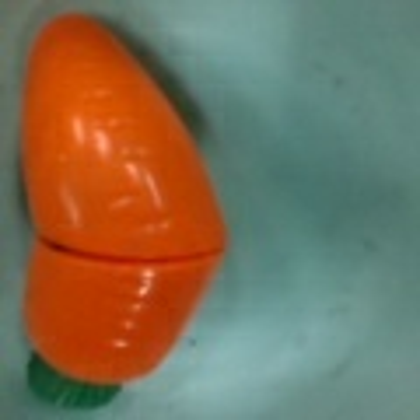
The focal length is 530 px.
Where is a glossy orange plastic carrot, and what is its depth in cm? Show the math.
Pixel: (127, 218)
Endpoints: (124, 50), (124, 379)
Size in pixels = 379 - 50 = 329 px
True size ~ 6.0 cm
Distance from the camera = focal length * true size / size in pixels = 530 * 6.0 / 329 = 9.7 cm
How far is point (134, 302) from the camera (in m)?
0.09
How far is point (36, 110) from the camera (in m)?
0.09
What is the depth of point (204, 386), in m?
0.13
